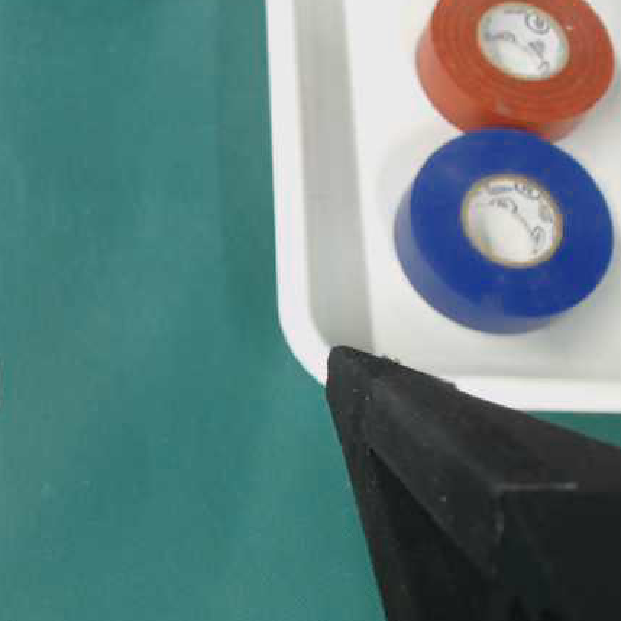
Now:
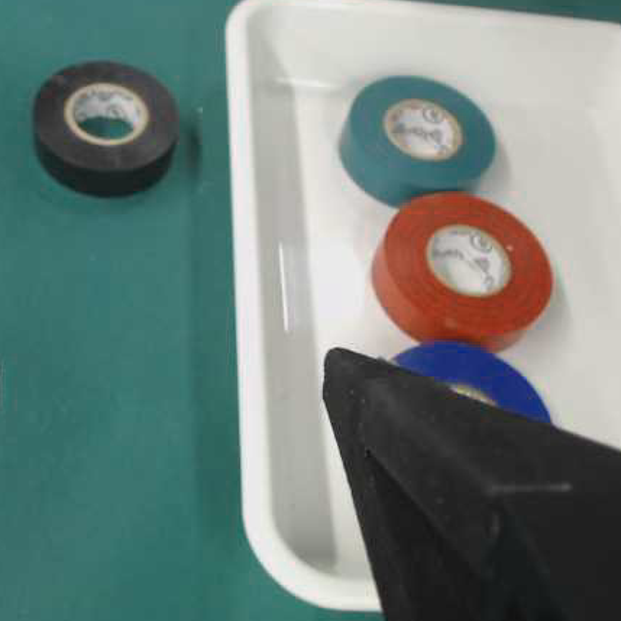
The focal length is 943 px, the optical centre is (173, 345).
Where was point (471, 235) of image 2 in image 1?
[526, 14]
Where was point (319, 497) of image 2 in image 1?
[357, 297]
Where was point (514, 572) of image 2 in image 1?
on the gripper
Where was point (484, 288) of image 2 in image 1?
[538, 73]
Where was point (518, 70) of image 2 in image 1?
out of view
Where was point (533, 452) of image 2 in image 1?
on the gripper
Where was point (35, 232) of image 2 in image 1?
[48, 21]
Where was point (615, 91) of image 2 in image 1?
out of view
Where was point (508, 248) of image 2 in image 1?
[567, 28]
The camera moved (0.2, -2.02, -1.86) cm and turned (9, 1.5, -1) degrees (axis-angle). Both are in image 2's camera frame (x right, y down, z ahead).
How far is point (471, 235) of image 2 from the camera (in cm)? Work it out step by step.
In image 1: (526, 14)
Lens distortion: small
Corrected for the turn = (526, 14) rotated by (-9, -1.5, 1) degrees = (489, 181)
Disparity in y = 181 - 235 = -54 px
Pixels from centre = 181 - 345 = -164 px
Depth = (focal length × move down - pixels from centre × move ahead) / disparity = (943 × (-2.02) - (-164) × (-1.86)) / (-54) = (-1904.86 - 305.04) / (-54) = -2209.9 / (-54) = 40.9 cm
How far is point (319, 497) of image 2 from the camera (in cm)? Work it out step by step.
In image 1: (357, 297)
Lens distortion: small
Corrected for the turn = (357, 297) rotated by (-9, -1.5, 1) degrees = (332, 448)
Disparity in y = 448 - 497 = -49 px
Pixels from centre = 448 - 345 = 103 px
Depth = (focal length × move down - pixels from centre × move ahead) / disparity = (943 × (-2.02) - 103 × (-1.86)) / (-49) = (-1904.86 - (-191.58)) / (-49) = -1713.28 / (-49) = 35.0 cm
